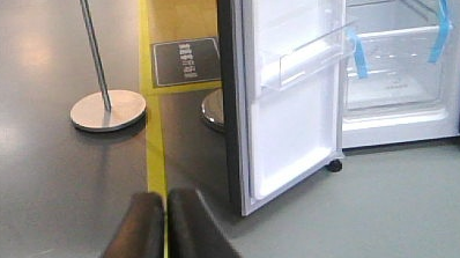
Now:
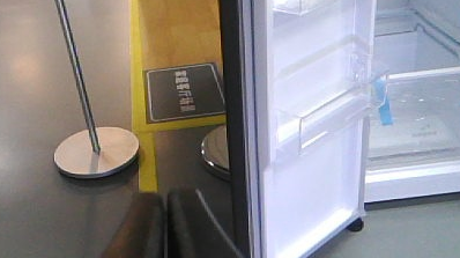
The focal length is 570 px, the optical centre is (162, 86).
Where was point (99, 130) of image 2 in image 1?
[111, 92]
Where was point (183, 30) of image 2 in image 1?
[187, 9]
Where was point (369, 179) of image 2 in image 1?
[346, 126]
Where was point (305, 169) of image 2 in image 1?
[288, 108]
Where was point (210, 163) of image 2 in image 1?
[210, 119]
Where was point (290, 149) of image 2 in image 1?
[273, 86]
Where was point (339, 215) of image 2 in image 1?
[319, 152]
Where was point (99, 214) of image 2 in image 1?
[111, 160]
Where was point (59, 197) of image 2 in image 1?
[75, 146]
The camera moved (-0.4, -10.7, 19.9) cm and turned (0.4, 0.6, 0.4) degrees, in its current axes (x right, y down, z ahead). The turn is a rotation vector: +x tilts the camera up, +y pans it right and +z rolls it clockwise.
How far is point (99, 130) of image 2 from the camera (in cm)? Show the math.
Match in image 1: (111, 92)
Lens distortion: small
Without the rotation = (111, 92) rotated by (-0.4, -0.6, -0.4) degrees = (105, 96)
Parallax in y = 96 - 130 = -34 px
Pixels from centre = 96 - 86 = 10 px
Depth = (focal length * move down - pixels from centre * move ahead) / parallax = (570 * (-10.7) - 10 * 19.9) / (-34) = (-6099 - 199) / (-34) = -6298 / (-34) = 185.2 cm
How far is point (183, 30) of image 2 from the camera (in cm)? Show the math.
Match in image 1: (187, 9)
Lens distortion: small
Without the rotation = (187, 9) rotated by (-0.4, -0.6, -0.4) degrees = (180, 13)
Parallax in y = 13 - 30 = -17 px
Pixels from centre = 13 - 86 = -73 px
Depth = (focal length * move down - pixels from centre * move ahead) / parallax = (570 * (-10.7) - (-73) * 19.9) / (-17) = (-6099 - (-1452.7)) / (-17) = -4646.3 / (-17) = 273.3 cm
